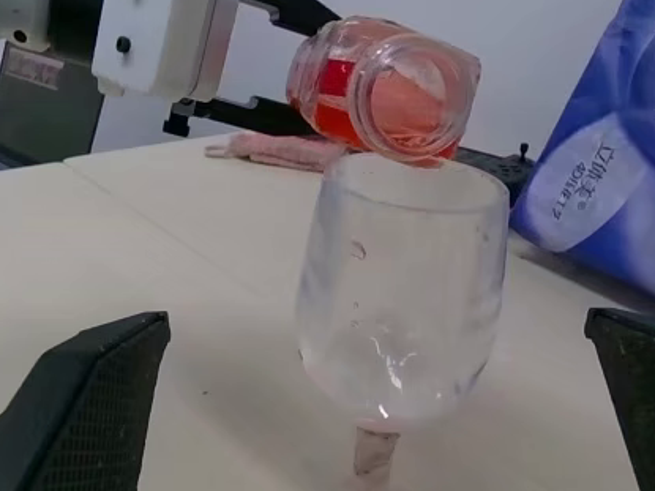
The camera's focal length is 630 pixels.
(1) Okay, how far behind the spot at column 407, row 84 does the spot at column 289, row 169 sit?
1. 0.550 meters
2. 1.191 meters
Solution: 1
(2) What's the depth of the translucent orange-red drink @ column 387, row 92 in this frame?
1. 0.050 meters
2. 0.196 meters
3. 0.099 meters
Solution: 2
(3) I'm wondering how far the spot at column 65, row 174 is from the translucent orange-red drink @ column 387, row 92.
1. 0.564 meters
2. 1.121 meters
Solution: 1
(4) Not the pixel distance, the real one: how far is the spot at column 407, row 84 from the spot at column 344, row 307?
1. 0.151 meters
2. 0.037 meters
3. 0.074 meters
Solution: 3
